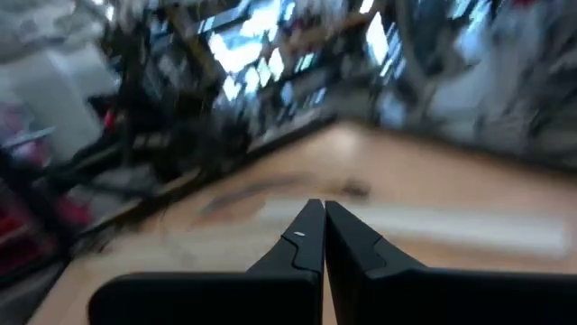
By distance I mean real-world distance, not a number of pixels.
Measured point to point, the spot at pixel <290, 246> and the spot at pixel <517, 25> are 334 centimeters apart.
The camera is separated from the spot at pixel <501, 67> by 265 centimeters.
The z-distance from the camera to the spot at pixel <517, 25> is 250 centimeters.
The range from the camera to the spot at pixel <290, 246> is 7 centimeters.
The 3D distance between the spot at pixel <501, 67> and the spot at pixel <273, 164> comes to 291 centimeters.
